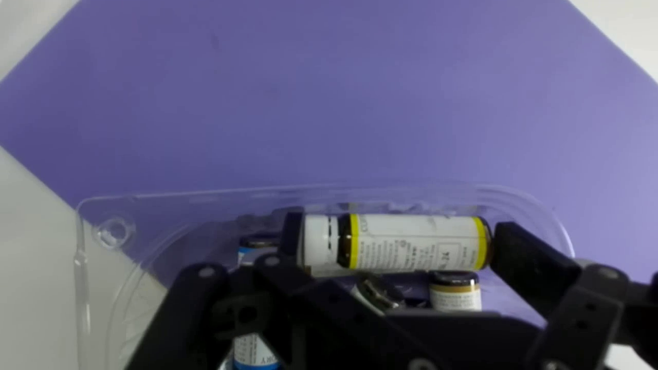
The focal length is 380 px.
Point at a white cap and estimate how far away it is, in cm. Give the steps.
Pixel: (321, 224)
Edges: (321, 215), (321, 264)
Size in pixels = 264 − 215 = 49 px
Physical size ≈ 2.1 cm
Distance = focal length × physical size ÷ size in pixels = 380 × 2.1 ÷ 49 = 16.3 cm
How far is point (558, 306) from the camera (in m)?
0.09
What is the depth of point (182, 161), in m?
0.20
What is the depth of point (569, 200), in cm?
21.3
